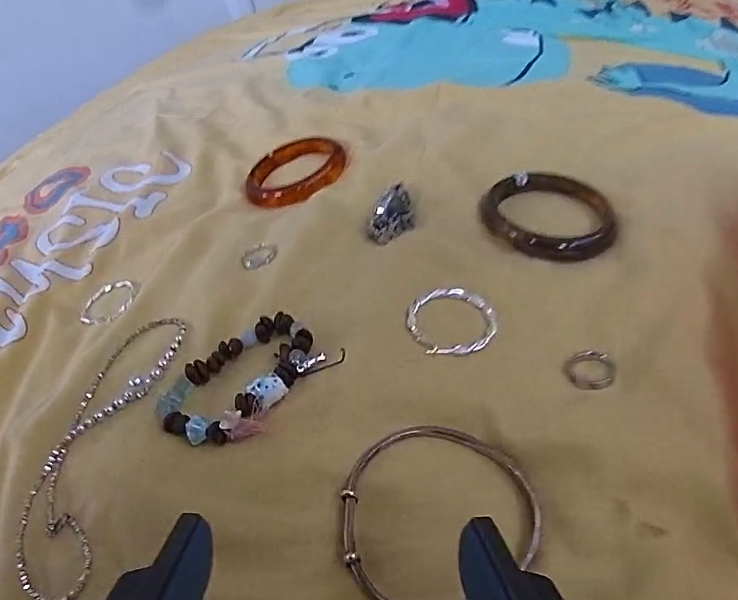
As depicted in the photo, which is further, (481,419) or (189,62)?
(189,62)

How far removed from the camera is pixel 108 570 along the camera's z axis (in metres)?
0.15

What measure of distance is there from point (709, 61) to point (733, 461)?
1.634ft

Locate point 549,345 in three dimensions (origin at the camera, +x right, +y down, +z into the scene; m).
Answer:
(0.075, 0.017, 0.206)

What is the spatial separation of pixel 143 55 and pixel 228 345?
6.709ft

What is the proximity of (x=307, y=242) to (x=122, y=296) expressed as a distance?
0.12m

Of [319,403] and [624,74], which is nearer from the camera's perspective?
[319,403]

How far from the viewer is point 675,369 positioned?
0.18 metres

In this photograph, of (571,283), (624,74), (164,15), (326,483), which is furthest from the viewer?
(164,15)

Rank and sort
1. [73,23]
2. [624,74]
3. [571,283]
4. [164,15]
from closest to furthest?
[571,283], [624,74], [73,23], [164,15]

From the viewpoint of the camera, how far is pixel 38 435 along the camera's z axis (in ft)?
0.69

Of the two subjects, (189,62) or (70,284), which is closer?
(70,284)

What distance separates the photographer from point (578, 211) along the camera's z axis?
273 millimetres

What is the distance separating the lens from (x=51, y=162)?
55.4 centimetres

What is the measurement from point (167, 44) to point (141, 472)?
219.8 centimetres

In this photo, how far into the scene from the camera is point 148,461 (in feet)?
0.63

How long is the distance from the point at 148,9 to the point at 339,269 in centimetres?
210.1

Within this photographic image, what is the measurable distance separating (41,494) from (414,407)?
167mm

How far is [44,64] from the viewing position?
1.40m

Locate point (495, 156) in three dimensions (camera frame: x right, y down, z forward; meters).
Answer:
(0.082, -0.095, 0.323)

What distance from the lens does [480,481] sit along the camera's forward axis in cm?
16.5

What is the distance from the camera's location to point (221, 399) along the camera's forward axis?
21.1 cm

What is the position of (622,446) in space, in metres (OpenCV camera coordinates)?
(0.091, 0.048, 0.163)
